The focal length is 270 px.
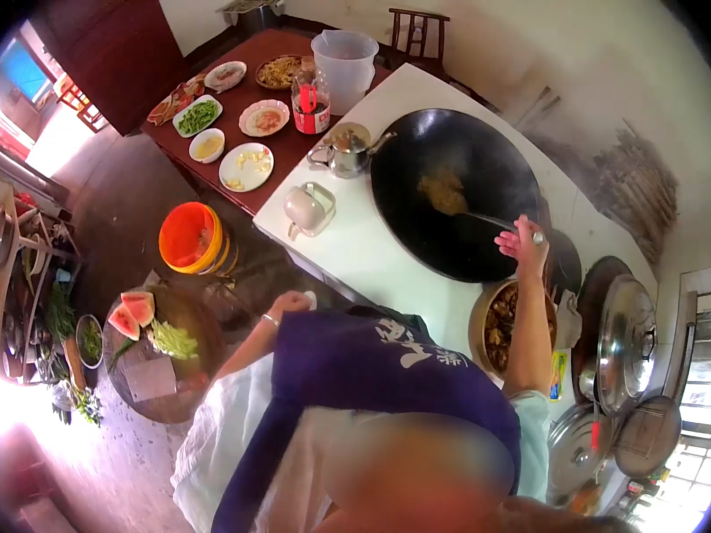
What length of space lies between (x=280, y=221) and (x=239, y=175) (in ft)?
0.869

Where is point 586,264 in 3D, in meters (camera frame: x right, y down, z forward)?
(0.843, -0.023, 0.736)

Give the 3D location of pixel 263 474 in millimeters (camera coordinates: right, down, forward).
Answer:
(-71, 158, 156)

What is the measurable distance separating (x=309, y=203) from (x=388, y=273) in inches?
9.66

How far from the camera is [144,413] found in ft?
1.665

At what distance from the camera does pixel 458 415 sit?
20.4 centimetres

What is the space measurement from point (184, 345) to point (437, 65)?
7.094ft

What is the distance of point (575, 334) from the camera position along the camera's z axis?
64.1cm

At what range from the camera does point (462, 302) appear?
2.079 ft

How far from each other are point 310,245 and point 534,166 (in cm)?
81.7

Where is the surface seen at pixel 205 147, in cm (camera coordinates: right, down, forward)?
(-47.7, -39.0, 72.2)

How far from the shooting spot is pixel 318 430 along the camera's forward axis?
0.186 m

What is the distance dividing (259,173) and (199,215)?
0.529m

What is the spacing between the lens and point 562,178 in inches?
31.14

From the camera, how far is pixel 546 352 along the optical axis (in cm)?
35.5

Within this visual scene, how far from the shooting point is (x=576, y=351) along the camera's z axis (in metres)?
0.628

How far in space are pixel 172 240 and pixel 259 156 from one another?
0.617 meters

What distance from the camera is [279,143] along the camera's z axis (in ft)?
2.594

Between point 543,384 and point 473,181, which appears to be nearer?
point 543,384
